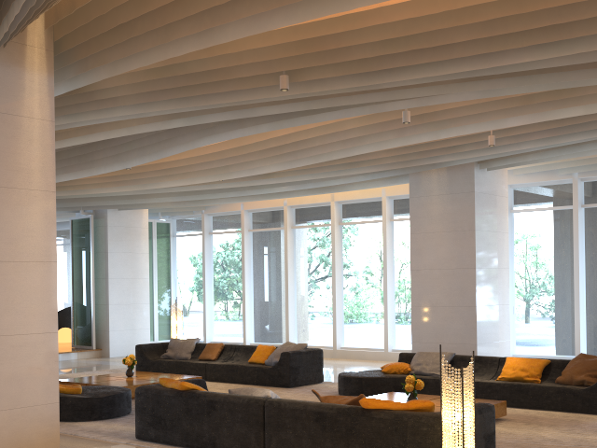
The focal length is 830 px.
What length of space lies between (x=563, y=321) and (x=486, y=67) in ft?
30.0

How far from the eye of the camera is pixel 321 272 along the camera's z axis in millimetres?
18899

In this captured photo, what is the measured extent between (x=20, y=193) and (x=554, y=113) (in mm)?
5986

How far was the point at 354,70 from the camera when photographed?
25.5ft

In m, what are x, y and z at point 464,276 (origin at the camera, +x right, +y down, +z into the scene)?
(2.74, 0.87, 13.64)

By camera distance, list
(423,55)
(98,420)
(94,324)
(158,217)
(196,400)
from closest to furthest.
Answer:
1. (423,55)
2. (196,400)
3. (98,420)
4. (94,324)
5. (158,217)

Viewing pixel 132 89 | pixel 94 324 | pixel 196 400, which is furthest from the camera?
pixel 94 324

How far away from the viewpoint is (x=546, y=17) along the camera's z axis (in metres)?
6.71

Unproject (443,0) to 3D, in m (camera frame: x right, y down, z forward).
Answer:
(1.17, -1.80, 6.84)

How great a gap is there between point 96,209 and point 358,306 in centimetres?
661

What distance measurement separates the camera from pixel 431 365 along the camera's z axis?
1169 cm

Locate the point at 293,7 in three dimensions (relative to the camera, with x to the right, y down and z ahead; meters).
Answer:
(-0.04, -1.54, 6.05)

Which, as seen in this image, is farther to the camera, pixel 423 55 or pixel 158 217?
pixel 158 217

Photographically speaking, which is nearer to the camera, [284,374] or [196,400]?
[196,400]

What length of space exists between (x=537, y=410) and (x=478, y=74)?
477 centimetres

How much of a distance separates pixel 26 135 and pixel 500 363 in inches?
282

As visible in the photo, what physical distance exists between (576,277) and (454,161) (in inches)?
144

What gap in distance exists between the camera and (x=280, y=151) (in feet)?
42.3

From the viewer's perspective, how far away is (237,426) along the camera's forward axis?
771cm

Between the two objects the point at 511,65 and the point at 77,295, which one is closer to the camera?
the point at 511,65

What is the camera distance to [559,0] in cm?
649

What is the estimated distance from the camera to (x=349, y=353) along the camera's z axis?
18.0 m

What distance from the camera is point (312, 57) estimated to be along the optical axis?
7826 millimetres
